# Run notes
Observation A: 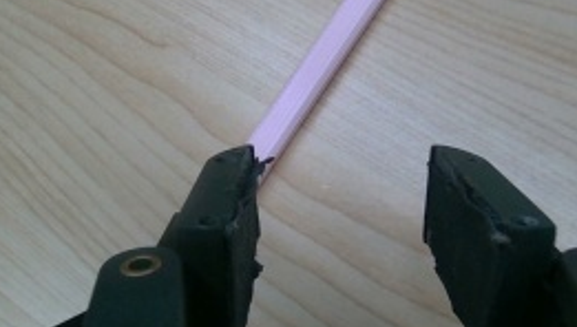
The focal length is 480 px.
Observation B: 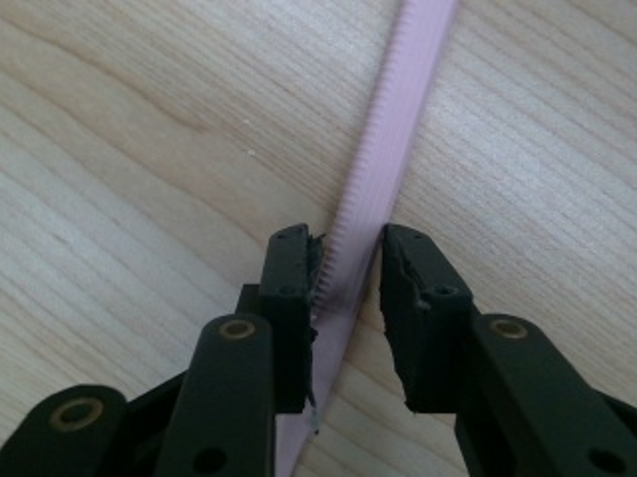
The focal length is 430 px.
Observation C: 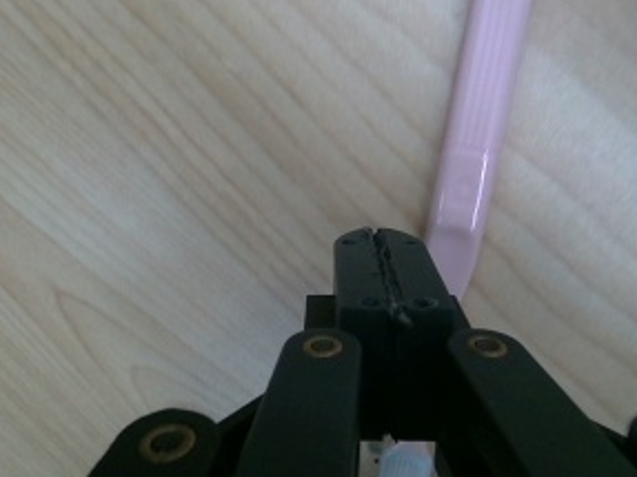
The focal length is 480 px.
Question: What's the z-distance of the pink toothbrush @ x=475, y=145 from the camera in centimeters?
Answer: 11.0

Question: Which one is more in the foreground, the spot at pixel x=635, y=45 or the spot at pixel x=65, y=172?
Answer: spot at pixel x=635, y=45

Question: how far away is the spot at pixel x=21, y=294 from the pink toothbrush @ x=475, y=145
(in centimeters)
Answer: 13.2

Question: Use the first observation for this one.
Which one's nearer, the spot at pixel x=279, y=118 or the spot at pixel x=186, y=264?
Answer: spot at pixel x=186, y=264

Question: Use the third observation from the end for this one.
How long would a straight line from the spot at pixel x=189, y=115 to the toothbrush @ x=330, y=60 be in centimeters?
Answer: 5.7

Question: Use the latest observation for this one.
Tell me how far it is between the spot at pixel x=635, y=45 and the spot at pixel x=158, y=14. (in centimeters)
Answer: 11.1

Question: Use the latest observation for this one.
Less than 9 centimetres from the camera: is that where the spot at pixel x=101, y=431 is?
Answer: no

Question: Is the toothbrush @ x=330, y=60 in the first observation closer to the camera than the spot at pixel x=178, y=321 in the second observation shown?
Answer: no

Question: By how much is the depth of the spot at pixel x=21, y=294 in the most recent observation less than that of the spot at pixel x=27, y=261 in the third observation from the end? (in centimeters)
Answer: 4.4

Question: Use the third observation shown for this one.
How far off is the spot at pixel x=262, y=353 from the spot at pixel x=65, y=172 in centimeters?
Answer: 7.3

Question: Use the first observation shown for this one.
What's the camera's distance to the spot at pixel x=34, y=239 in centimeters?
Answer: 18.7

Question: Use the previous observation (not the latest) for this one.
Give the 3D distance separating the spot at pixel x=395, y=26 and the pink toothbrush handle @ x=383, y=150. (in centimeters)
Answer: 3.0

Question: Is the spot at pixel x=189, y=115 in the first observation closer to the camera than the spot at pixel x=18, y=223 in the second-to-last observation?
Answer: no

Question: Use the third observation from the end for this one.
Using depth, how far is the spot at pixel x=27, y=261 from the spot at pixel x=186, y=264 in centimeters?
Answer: 14.2

